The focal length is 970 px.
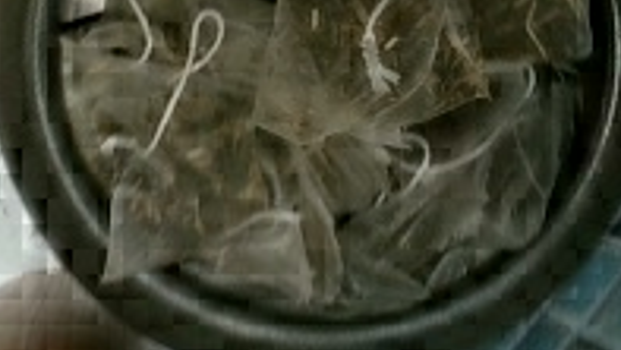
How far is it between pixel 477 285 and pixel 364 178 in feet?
0.123

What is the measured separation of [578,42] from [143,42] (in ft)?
0.316

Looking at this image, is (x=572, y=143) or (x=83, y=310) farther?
(x=83, y=310)

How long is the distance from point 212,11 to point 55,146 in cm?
4.8

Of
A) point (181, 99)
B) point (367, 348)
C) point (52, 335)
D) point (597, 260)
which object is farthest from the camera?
point (597, 260)

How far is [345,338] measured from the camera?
0.743 feet

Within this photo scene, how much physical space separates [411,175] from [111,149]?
0.068 meters

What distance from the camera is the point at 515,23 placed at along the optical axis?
219 millimetres

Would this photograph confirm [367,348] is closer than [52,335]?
Yes

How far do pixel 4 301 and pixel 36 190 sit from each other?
13.5cm

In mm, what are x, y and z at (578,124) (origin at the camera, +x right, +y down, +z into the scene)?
(62, -12, 230)

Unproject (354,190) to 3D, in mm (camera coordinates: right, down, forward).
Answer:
(10, 4, 222)

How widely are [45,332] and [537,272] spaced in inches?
5.33

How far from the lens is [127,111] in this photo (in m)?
0.213

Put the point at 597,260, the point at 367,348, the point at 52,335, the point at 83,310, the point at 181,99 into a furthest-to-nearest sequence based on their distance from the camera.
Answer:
1. the point at 597,260
2. the point at 83,310
3. the point at 52,335
4. the point at 367,348
5. the point at 181,99

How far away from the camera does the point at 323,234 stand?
21.7 centimetres

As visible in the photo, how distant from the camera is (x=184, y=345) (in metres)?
0.229

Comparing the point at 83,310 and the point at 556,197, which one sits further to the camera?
the point at 83,310

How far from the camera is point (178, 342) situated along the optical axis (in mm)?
229

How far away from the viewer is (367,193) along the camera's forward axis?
222 millimetres

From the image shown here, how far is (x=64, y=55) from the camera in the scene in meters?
0.218

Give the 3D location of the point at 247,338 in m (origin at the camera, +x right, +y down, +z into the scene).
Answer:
(-0.015, 0.038, 0.225)

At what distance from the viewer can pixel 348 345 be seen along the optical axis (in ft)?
0.744
